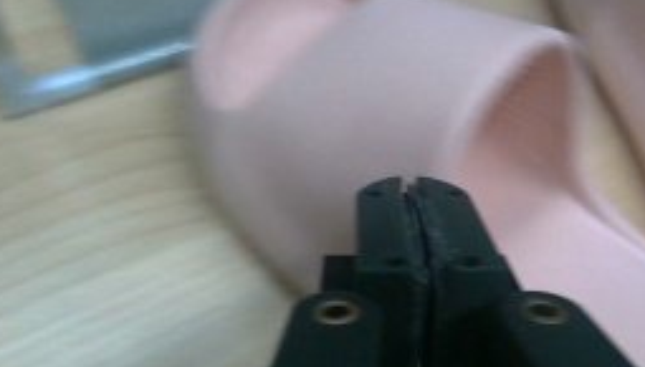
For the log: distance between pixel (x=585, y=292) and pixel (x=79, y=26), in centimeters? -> My estimate is 23.9 centimeters.
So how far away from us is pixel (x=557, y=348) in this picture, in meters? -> I'd estimate 0.063 meters.
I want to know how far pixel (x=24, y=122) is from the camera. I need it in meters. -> It's 0.224 meters away.
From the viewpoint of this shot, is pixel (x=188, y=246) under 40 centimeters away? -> yes
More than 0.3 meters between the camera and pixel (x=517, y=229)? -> no
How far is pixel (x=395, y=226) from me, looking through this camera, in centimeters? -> Roughly 9.1 centimeters from the viewpoint.
